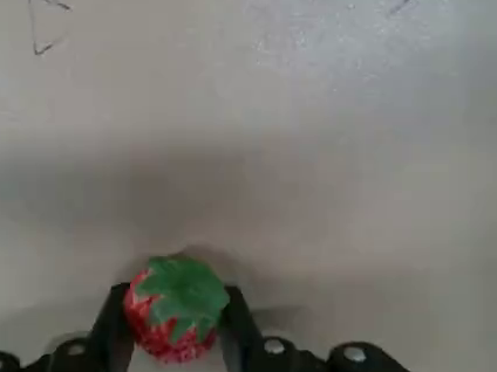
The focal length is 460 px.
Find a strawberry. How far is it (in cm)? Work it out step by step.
Location: (177, 298)
Edge pixels: (154, 356), (194, 260)
Span in pixels = √((194 - 154)² + (356 - 260)²) = 104 px
Physical span ≈ 2.9 cm
Distance = focal length × physical span / span in pixels = 460 × 2.9 / 104 = 12.8 cm
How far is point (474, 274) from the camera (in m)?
0.147
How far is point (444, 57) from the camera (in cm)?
14.2
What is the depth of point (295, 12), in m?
0.143
